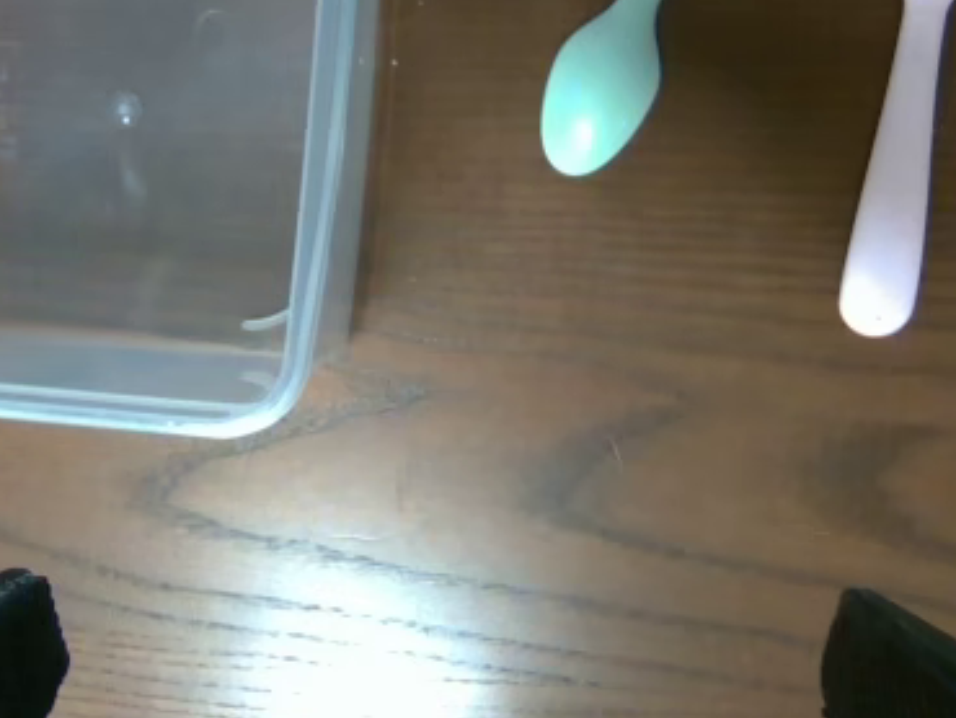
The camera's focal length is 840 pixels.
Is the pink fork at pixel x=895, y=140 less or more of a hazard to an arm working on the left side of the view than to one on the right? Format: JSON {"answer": "less"}
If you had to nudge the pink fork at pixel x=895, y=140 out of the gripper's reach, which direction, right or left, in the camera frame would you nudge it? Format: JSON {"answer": "right"}
